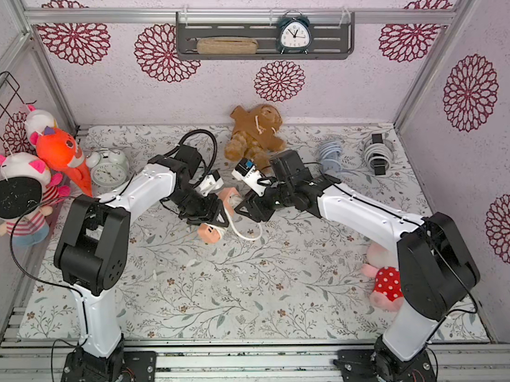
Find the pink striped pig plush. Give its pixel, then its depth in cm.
(32, 166), 85.4 cm
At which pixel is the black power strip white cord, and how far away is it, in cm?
(378, 155), 106.0 cm
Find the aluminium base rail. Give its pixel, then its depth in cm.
(26, 369), 77.2 cm
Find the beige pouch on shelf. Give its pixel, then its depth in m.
(205, 45), 0.902 m
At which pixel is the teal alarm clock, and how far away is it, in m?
(293, 35), 0.915 m
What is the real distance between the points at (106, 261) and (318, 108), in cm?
96.0
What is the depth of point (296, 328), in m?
0.82
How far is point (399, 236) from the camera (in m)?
0.50
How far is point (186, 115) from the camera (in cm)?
125.3
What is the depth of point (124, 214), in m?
0.52
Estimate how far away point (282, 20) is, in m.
0.92
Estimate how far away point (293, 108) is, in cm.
124.3
